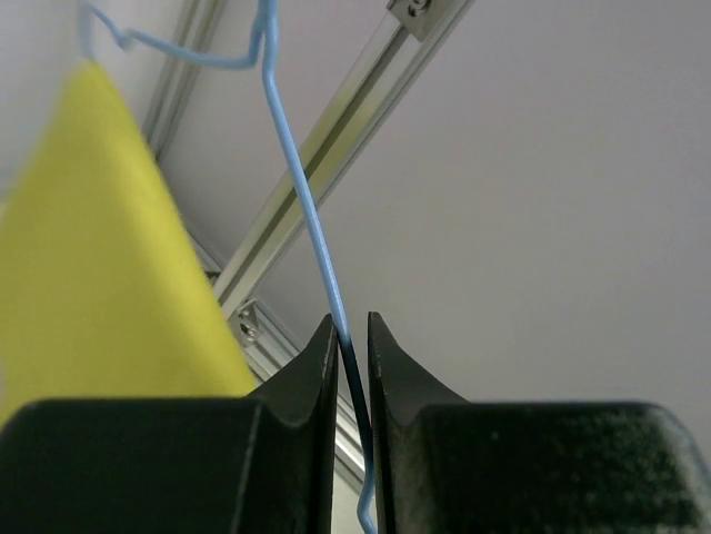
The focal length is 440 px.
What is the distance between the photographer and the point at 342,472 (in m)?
0.54

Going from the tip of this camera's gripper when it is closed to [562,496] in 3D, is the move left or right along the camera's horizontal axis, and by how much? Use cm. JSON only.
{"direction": "right", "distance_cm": 1.6}

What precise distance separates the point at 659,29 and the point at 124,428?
18.34 inches

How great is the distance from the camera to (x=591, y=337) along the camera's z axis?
47.1cm

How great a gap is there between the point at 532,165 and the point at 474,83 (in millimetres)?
100

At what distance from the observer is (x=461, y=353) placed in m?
0.55

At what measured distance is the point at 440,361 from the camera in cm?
57.0

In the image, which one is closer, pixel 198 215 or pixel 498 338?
pixel 498 338

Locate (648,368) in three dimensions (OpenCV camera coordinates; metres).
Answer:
(0.307, 0.105, 0.457)

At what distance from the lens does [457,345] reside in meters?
0.55

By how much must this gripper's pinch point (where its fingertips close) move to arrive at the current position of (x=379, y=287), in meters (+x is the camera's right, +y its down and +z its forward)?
(0.028, 0.005, 0.420)

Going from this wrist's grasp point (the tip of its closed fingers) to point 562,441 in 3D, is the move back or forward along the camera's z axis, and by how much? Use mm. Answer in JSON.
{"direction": "back", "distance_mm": 117}

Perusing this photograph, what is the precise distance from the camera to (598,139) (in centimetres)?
40.1

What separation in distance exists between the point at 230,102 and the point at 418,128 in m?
0.27

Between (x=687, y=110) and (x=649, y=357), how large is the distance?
9.65 inches

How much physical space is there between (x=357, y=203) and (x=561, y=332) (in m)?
0.28

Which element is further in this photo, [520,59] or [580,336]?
[580,336]

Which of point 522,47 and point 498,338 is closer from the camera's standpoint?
point 522,47

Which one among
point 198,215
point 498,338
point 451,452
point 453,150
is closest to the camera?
point 451,452

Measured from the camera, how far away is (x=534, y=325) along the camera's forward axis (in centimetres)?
49.4

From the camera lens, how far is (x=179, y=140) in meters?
0.65

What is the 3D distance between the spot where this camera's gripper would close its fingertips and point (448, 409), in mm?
112

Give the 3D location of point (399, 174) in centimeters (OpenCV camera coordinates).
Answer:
(4.6, -11.0, 49.9)

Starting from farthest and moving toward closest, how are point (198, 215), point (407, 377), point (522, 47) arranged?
1. point (198, 215)
2. point (522, 47)
3. point (407, 377)

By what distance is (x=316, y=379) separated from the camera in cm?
8.9

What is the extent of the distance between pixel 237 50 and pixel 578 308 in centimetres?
51.5

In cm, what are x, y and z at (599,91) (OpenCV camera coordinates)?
(21.6, -16.1, 38.7)
